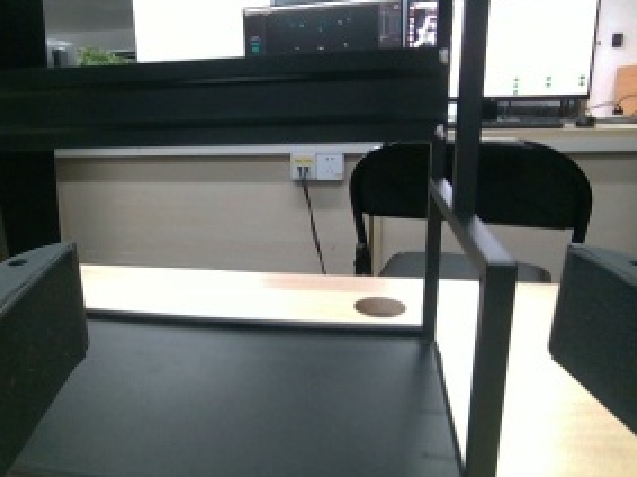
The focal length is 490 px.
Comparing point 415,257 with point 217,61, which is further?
point 415,257

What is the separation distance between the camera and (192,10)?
141.27 inches

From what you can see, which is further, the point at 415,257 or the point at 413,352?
the point at 415,257

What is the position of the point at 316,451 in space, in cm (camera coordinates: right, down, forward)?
(-0.2, 11.7, 27.4)

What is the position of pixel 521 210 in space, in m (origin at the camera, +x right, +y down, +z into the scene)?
(0.399, -0.057, 1.012)

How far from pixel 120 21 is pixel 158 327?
13.111 feet

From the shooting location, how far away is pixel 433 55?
312 mm

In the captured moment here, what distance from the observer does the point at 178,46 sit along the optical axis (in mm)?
3678

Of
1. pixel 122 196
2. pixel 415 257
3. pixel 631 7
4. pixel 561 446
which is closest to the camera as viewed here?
pixel 561 446

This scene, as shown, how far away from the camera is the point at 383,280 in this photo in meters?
0.55

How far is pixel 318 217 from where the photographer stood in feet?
5.44

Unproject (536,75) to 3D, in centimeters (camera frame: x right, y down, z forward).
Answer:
(74.2, -56.0, 173.4)

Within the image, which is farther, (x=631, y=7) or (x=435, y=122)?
(x=631, y=7)

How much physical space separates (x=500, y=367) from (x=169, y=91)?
0.28m

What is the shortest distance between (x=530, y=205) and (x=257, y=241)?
94.6 centimetres

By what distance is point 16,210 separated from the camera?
137.1 centimetres

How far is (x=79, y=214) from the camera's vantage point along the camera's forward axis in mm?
1763

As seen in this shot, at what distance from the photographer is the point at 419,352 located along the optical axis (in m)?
0.38

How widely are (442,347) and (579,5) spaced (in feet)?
5.53

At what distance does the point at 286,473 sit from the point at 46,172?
147.4 centimetres

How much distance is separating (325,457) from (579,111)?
6.377 ft

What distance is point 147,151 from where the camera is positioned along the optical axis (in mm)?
1653

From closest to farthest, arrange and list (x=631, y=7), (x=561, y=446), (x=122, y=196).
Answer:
(x=561, y=446) → (x=122, y=196) → (x=631, y=7)
